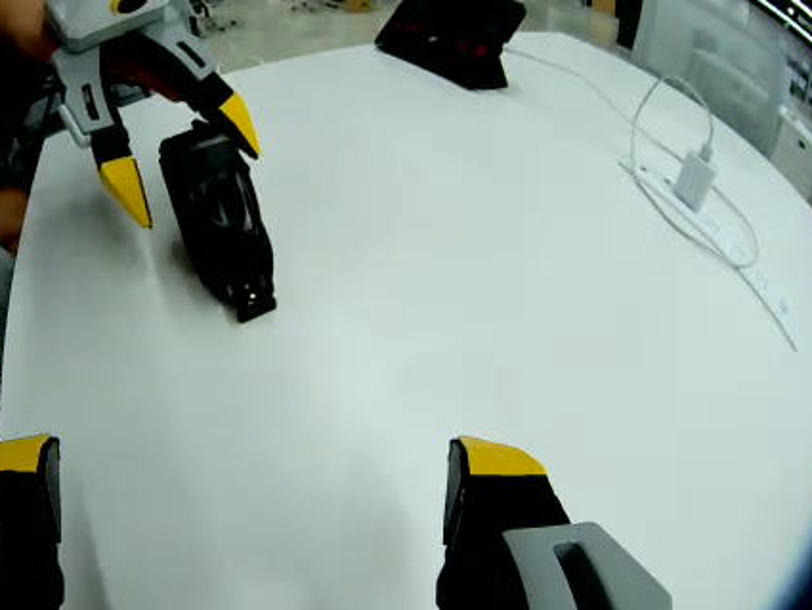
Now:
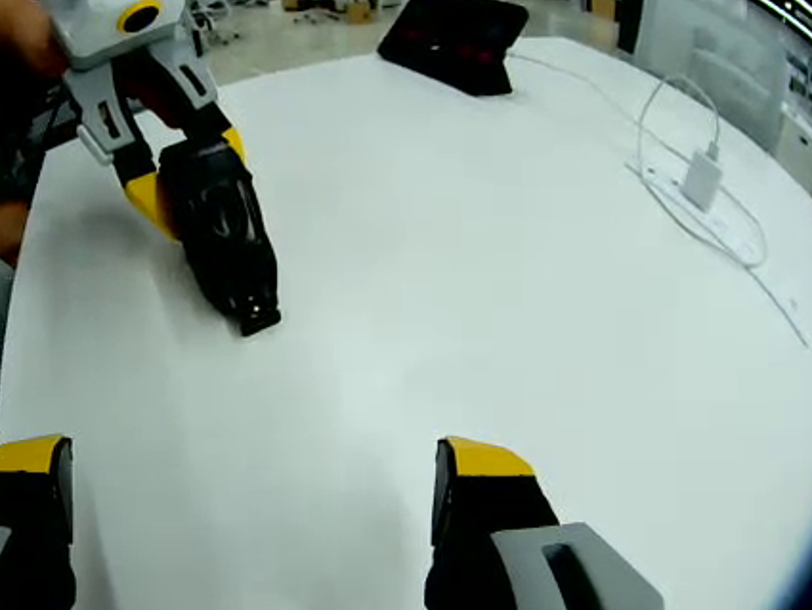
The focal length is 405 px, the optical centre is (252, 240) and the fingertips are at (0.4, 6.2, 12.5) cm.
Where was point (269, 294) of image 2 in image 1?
[265, 282]
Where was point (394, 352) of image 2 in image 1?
[387, 345]
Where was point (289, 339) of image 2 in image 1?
[285, 331]
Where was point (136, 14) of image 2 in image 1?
out of view
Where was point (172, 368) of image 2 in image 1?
[168, 357]
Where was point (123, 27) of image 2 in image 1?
[117, 9]
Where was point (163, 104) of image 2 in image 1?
[163, 83]
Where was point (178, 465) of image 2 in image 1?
[174, 453]
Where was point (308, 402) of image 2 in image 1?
[303, 392]
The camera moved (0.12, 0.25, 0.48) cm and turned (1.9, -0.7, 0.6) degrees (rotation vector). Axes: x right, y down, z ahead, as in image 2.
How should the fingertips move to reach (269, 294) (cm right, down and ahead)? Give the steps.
In image 1: (265, 282)
Lens distortion: small
Without the rotation = (265, 282) rotated by (-1.9, 0.7, -0.6) degrees = (271, 295)
Disparity in x = 271 − 269 = 2 px, too small to triangulate
Depth ≈ 21.8 cm
Right of the camera = (x − centre x) × depth ÷ focal length = (269 − 252) × 21.8 ÷ 405 = 0.9 cm
Down from the camera = (y − centre y) × depth ÷ focal length = (294 − 240) × 21.8 ÷ 405 = 2.9 cm
Offset = (right, down, depth) − fingertips = (0.9, 2.9, 21.8) − (0.4, 6.2, 12.5) = (0.5, -3.3, 9.3) cm
Would the fingertips close on that exact spot? no
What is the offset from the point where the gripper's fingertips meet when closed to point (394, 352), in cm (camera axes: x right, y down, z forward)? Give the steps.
In image 1: (387, 345)
Lens distortion: small
Without the rotation = (387, 345) rotated by (-1.9, 0.7, -0.6) degrees = (395, 358)
Disparity in y = 358 − 352 = 6 px, too small to triangulate
Depth ≈ 18.9 cm
Right of the camera ≈ 7.1 cm
Down from the camera ≈ 5.6 cm
Offset = (right, down, depth) − fingertips = (7.1, 5.6, 18.9) − (0.4, 6.2, 12.5) = (6.7, -0.6, 6.4) cm
Would the fingertips close on that exact spot? no
